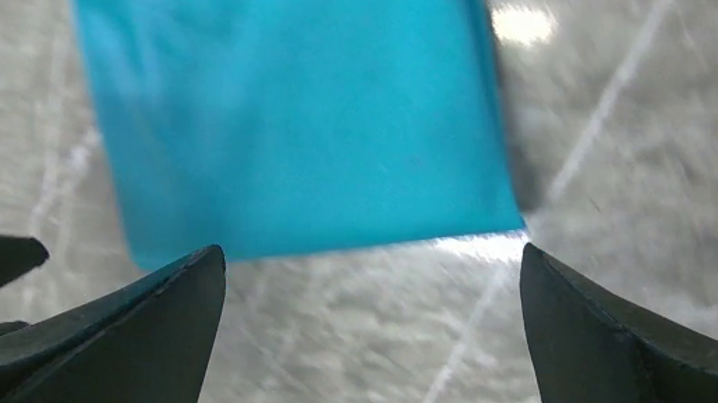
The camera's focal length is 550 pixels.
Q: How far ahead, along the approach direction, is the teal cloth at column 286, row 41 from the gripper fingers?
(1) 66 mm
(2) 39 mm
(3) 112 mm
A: 3
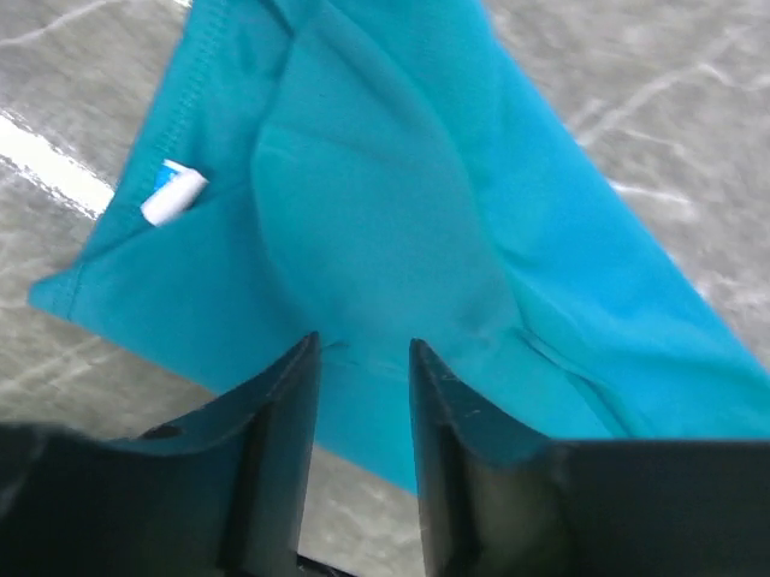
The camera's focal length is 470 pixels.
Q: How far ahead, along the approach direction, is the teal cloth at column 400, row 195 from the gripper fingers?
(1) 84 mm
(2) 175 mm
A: 1
